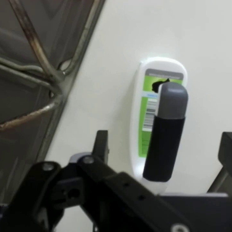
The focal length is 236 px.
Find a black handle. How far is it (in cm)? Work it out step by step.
Pixel: (165, 143)
Opposite edges: (157, 181), (175, 83)
Size in the image = √((175 - 157)² + (181 - 83)²) = 100 px
Physical size ≈ 6.6 cm
Distance from the camera = focal length · physical size / size in the image = 236 · 6.6 / 100 = 15.6 cm
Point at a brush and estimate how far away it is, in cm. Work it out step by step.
Pixel: (162, 124)
Opposite edges: (160, 181), (171, 81)
Size in the image = √((171 - 160)² + (181 - 81)²) = 101 px
Physical size ≈ 6.6 cm
Distance from the camera = focal length · physical size / size in the image = 236 · 6.6 / 101 = 15.4 cm
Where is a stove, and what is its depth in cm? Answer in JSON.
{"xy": [217, 52], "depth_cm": 20.1}
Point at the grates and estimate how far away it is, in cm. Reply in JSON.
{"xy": [34, 40], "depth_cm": 15.6}
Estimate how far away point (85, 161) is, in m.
0.117
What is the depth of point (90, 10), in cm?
18.5
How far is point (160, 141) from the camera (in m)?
0.151
